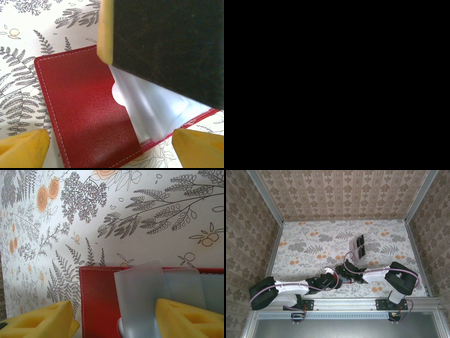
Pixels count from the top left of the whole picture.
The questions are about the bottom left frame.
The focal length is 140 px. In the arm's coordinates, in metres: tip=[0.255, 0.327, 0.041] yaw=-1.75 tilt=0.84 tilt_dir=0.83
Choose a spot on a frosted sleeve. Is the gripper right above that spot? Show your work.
Frosted sleeve: pixel (143, 299)
Going straight down, the gripper lands at: (124, 301)
Error right in the image ~ 0.012 m
Error up in the image ~ 0.002 m
Image right, in the arm's axes = (cos(yaw), sin(yaw)) = (cos(-1.75), sin(-1.75)) = (-0.178, -0.984)
Image up, in the arm's axes = (-sin(yaw), cos(yaw)) = (0.984, -0.178)
Move = error right * image right + error up * image up = 0.012 * (-0.178, -0.984) + 0.002 * (0.984, -0.178) = (0.000, -0.012) m
Target = tip + move = (0.255, 0.327) + (0.000, -0.012) = (0.255, 0.315) m
Length of the move = sqrt(0.000**2 + (-0.012)**2) = 0.012 m
Lined up (within 0.02 m)? 0.012 < 0.02, so yes
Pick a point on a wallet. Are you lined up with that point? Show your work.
Wallet: pixel (98, 299)
Going straight down, the gripper lands at: (124, 301)
Error right in the image ~ -0.040 m
Error up in the image ~ -0.011 m
Image right, in the arm's axes = (cos(yaw), sin(yaw)) = (cos(-1.75), sin(-1.75)) = (-0.178, -0.984)
Image up, in the arm's axes = (-sin(yaw), cos(yaw)) = (0.984, -0.178)
Move = error right * image right + error up * image up = -0.040 * (-0.178, -0.984) + (-0.011) * (0.984, -0.178) = (-0.004, 0.041) m
Target = tip + move = (0.255, 0.327) + (-0.004, 0.041) = (0.251, 0.368) m
Length of the move = sqrt((-0.004)**2 + 0.041**2) = 0.041 m
Lined up (within 0.02 m)? 0.041 >= 0.02, so no
